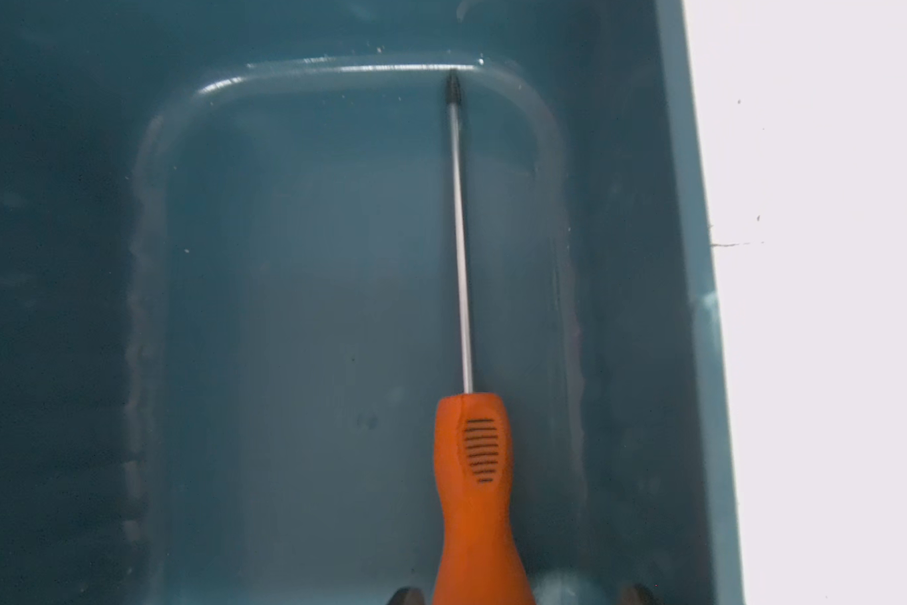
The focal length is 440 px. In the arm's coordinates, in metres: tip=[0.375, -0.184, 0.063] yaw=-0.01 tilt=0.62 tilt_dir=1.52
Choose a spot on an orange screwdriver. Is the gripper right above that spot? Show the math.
Orange screwdriver: pixel (472, 506)
Spot straight below the gripper: (495, 593)
Gap right in the picture: about -0.005 m
Gap up in the picture: about 0.015 m
Picture right, in the arm's axes = (cos(yaw), sin(yaw)) = (cos(-0.01), sin(-0.01)) = (1.000, -0.010)
Picture up, in the arm's axes = (-sin(yaw), cos(yaw)) = (0.010, 1.000)
Move = gap right * picture right + gap up * picture up = -0.005 * (1.000, -0.010) + 0.015 * (0.010, 1.000) = (-0.005, 0.015) m
Goal = tip + move = (0.375, -0.184) + (-0.005, 0.015) = (0.370, -0.169) m
Length of the move = sqrt((-0.005)^2 + 0.015^2) = 0.016 m
Lined up (within 0.02 m)? 0.016 < 0.02, so yes
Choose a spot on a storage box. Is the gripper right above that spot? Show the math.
Storage box: pixel (686, 194)
Spot straight below the gripper: (495, 593)
Gap right in the picture: about 0.036 m
Gap up in the picture: about 0.075 m
Picture right, in the arm's axes = (cos(yaw), sin(yaw)) = (cos(-0.01), sin(-0.01)) = (1.000, -0.010)
Picture up, in the arm's axes = (-sin(yaw), cos(yaw)) = (0.010, 1.000)
Move = gap right * picture right + gap up * picture up = 0.036 * (1.000, -0.010) + 0.075 * (0.010, 1.000) = (0.037, 0.075) m
Goal = tip + move = (0.375, -0.184) + (0.037, 0.075) = (0.412, -0.109) m
Length of the move = sqrt(0.037^2 + 0.075^2) = 0.084 m
Lined up (within 0.02 m)? 0.084 >= 0.02, so no
